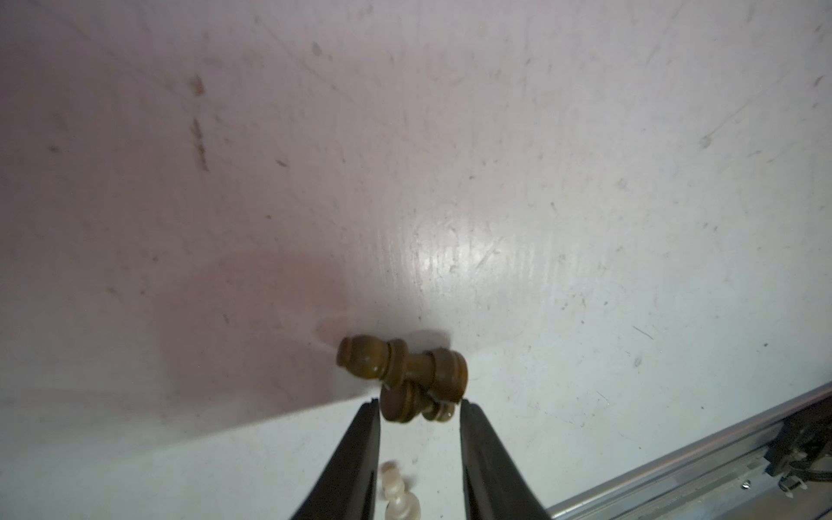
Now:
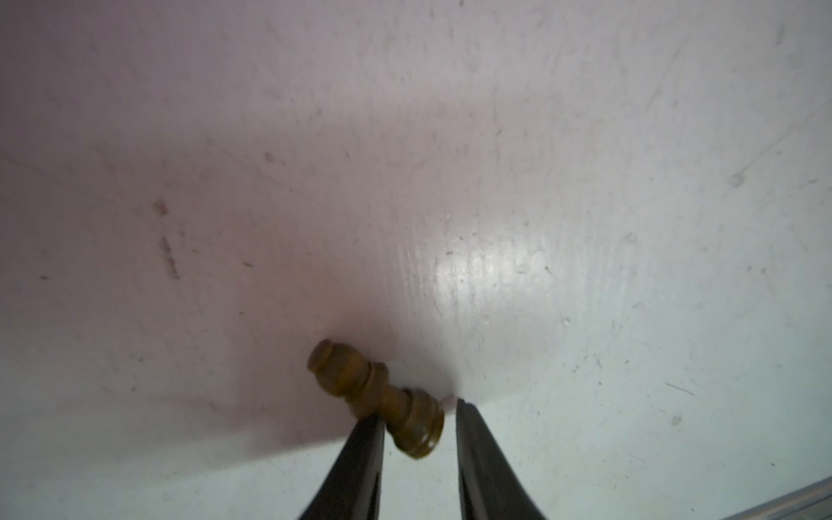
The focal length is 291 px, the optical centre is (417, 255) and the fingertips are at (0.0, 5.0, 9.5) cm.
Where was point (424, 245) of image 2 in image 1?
[451, 166]
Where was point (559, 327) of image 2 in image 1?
[556, 264]
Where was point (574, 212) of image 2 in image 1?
[580, 152]
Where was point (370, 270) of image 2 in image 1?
[399, 186]
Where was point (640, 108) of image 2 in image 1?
[642, 60]
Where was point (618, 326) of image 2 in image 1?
[603, 268]
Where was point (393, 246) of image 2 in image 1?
[423, 163]
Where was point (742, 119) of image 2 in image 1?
[715, 86]
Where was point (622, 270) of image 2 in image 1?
[611, 214]
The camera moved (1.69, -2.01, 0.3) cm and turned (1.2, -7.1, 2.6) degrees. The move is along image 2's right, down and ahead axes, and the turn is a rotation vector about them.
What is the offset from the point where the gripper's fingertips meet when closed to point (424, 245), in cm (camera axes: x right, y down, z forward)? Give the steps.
In image 1: (451, 166)
Lens distortion: small, but non-square pixels can throw off triangulation
Depth ≈ 7.8 cm
Right of the camera = (x - centre x) · depth / focal length = (424 - 417) · 7.8 / 291 = 0.2 cm
Down from the camera = (y - centre y) · depth / focal length = (245 - 255) · 7.8 / 291 = -0.3 cm
From the fingertips = (right, down, depth) - fingertips = (0.2, -0.3, 7.8) - (0.0, 5.0, 9.5) = (0.2, -5.3, -1.7) cm
Between the fingers? no
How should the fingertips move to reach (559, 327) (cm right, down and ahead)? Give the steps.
In image 1: (556, 264)
Lens distortion: small
Without the rotation = (556, 264) rotated by (-1.2, 7.1, -2.6) degrees = (604, 263)
Parallax in y = 263 - 327 = -64 px
Pixels from centre = 263 - 255 = 8 px
Depth = (focal length · move down - pixels from centre · move ahead) / parallax = (291 · (-2.01) - 8 · 0.3) / (-64) = (-584.91 - 2.4) / (-64) = -587.31 / (-64) = 9.2 cm
Right of the camera ≈ 4.5 cm
Down from the camera ≈ 2.1 cm
From the fingertips = (right, down, depth) - fingertips = (4.5, 2.1, 9.2) - (0.0, 5.0, 9.5) = (4.5, -2.9, -0.3) cm
Between the fingers? no
